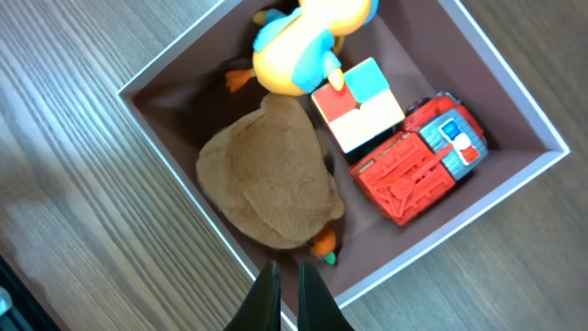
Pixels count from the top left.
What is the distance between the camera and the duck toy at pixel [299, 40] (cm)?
19.1 cm.
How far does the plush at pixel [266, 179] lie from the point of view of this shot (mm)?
195 mm.
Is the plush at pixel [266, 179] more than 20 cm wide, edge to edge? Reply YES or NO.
NO.
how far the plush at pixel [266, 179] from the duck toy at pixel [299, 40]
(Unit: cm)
9.2 cm.
